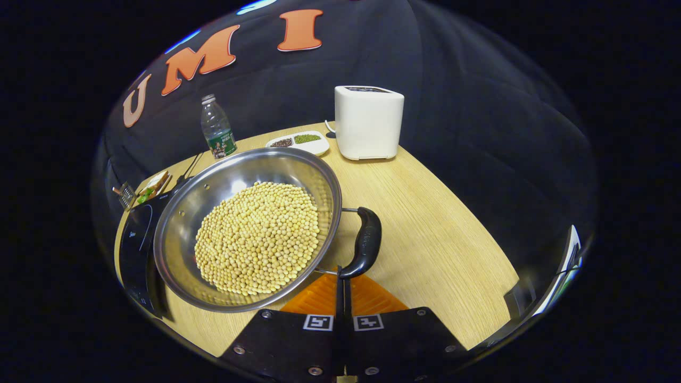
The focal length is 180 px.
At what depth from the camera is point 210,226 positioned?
0.666ft

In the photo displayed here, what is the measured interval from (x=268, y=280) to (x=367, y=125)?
0.305m

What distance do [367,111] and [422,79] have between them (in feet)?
1.825

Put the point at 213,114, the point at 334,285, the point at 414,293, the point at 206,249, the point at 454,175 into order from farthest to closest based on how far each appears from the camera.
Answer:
1. the point at 454,175
2. the point at 213,114
3. the point at 206,249
4. the point at 414,293
5. the point at 334,285

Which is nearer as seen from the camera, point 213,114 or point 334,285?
point 334,285

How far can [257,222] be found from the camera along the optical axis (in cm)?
21.3

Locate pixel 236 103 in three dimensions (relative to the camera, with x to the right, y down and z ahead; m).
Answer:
(-0.389, -0.389, 0.455)

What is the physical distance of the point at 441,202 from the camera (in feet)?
0.818

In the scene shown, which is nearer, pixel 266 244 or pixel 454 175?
pixel 266 244

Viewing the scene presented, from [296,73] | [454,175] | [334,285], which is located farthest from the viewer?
[454,175]

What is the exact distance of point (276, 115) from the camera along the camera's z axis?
0.551 metres

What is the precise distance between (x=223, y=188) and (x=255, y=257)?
6.48 inches

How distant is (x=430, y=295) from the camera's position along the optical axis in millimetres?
139

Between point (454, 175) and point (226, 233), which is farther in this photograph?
point (454, 175)

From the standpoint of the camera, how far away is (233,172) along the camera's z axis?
256mm

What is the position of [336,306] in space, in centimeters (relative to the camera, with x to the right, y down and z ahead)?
(-0.3, 7.6, 8.2)

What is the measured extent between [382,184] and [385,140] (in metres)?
0.099

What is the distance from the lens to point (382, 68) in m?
0.485

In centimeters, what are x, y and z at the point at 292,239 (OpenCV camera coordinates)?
(-5.9, 6.0, 19.3)

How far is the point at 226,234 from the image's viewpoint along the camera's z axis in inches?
7.63

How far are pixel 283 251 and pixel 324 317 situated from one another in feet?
0.428

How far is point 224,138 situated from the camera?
27.4cm

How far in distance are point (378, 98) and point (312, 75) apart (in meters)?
0.428
